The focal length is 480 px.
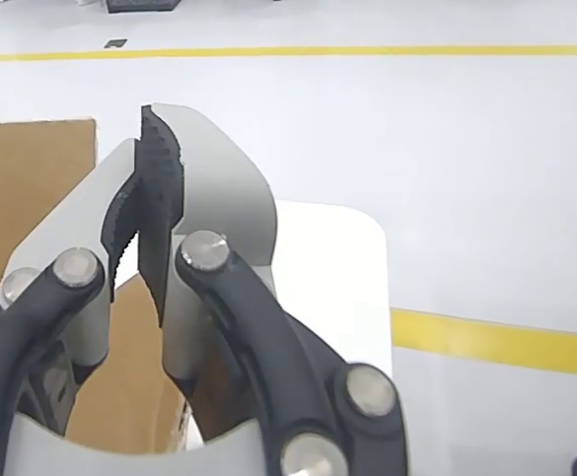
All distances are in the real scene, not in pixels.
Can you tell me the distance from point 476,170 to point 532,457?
2.859 ft

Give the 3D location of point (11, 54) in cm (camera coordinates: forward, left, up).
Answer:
(239.5, 163.4, 105.8)

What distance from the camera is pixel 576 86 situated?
2035mm

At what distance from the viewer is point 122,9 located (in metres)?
2.79

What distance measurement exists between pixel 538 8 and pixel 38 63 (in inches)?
104.42

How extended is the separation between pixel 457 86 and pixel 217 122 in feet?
3.21

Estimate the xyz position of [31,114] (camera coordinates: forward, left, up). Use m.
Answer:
(1.925, 1.177, 0.536)

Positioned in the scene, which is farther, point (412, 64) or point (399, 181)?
point (412, 64)

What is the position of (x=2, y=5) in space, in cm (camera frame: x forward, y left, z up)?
(300.2, 217.1, 175.7)

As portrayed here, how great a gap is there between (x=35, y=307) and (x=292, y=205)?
1.802 ft

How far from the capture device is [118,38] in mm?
2471

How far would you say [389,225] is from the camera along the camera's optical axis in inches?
59.00

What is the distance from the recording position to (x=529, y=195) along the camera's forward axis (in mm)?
1599

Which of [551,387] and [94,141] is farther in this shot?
[551,387]

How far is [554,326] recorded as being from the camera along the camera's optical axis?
128.6 centimetres

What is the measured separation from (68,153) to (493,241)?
135.0 cm

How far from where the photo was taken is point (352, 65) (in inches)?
86.03

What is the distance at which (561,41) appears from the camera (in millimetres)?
2309

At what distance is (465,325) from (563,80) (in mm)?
1319

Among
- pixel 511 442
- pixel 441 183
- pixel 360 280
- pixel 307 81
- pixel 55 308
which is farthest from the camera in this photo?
pixel 307 81

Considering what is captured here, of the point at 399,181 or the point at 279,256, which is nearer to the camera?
the point at 279,256

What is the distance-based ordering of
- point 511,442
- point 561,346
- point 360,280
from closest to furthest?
point 360,280 → point 511,442 → point 561,346

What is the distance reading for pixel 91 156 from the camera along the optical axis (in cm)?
30.1
